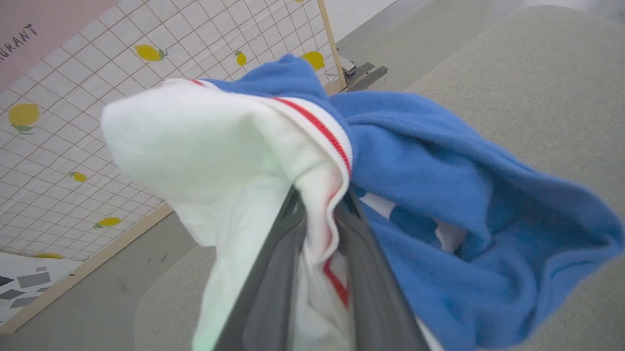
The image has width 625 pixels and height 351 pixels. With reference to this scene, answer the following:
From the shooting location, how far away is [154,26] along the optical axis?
1.756ft

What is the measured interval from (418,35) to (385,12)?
0.223 meters

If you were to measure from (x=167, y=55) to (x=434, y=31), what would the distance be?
1055 millimetres

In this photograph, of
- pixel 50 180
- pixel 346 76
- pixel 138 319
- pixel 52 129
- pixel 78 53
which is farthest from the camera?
pixel 346 76

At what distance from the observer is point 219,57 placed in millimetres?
658

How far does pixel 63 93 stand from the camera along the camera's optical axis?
0.522 metres

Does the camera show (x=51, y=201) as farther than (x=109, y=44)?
Yes

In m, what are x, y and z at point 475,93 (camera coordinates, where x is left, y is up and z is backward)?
(-0.282, 0.124, -0.401)

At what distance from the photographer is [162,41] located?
563mm

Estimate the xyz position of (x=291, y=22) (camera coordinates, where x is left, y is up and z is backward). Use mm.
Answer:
(57, 422, -694)

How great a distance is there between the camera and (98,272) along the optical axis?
3.146ft

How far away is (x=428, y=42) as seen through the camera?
1008 millimetres

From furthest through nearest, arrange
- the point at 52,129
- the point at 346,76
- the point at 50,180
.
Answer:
the point at 346,76
the point at 50,180
the point at 52,129

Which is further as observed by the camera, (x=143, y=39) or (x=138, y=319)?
(x=143, y=39)

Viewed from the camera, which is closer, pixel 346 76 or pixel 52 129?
pixel 52 129

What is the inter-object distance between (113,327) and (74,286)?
1.111 ft

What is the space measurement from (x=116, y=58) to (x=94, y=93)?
0.106m

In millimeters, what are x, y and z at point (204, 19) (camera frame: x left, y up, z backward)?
(262, 363, -578)

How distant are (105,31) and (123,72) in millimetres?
95

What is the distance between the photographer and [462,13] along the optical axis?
3.400 ft

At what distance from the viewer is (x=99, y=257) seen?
0.921 metres

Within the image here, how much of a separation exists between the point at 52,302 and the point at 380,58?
5.876 feet

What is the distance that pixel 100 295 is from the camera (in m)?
0.902
